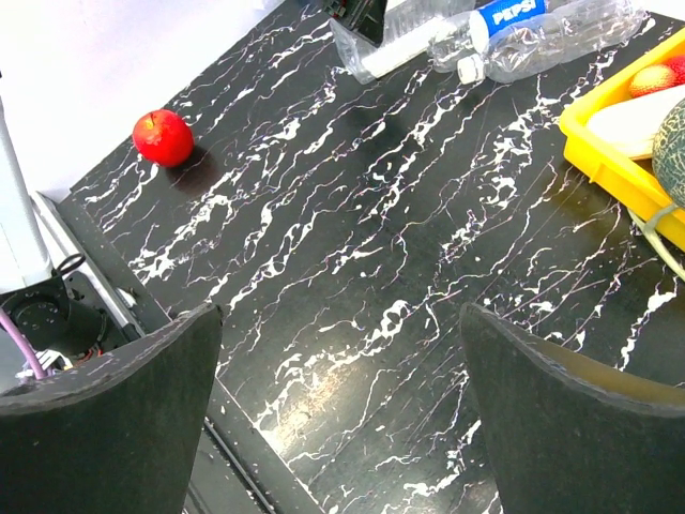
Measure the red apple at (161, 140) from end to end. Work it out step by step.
Real size ~ 7.8 cm
Edges: (144, 158), (183, 119)
Apparent size = sqrt((183 - 144)**2 + (158 - 119)**2) = 55 px
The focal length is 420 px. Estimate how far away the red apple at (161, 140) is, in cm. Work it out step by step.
Distance = focal length * real size / apparent size = 420 * 7.8 / 55 = 59.6 cm
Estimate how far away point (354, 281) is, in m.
0.475
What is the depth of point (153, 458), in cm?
9.5
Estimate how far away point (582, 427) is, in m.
0.073
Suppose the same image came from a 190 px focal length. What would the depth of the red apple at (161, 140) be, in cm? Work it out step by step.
Distance = focal length * real size / apparent size = 190 * 7.8 / 55 = 26.9 cm
